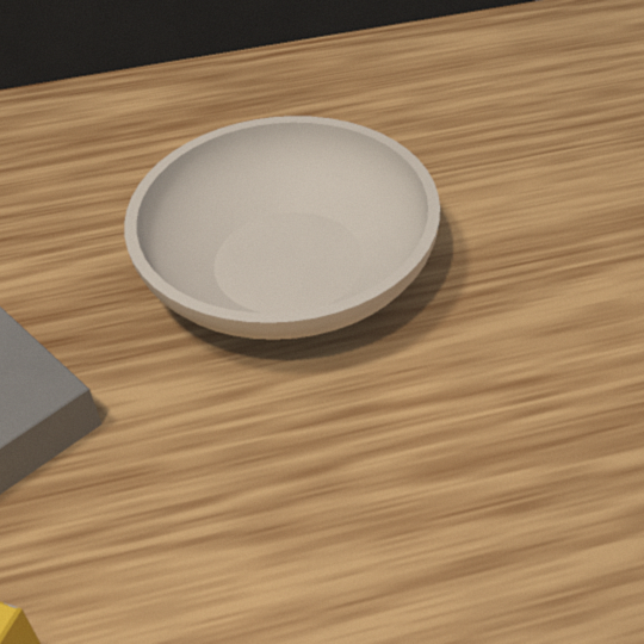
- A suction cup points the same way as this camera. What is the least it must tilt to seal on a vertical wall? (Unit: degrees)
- 46°.
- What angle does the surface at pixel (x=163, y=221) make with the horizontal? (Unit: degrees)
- 50°.
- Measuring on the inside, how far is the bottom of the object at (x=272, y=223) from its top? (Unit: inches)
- 1 inch.
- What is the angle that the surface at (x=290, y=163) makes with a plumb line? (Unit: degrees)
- 47°.
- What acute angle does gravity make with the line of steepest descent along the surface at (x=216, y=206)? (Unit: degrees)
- 58°.
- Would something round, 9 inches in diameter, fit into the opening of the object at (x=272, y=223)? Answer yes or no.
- No.
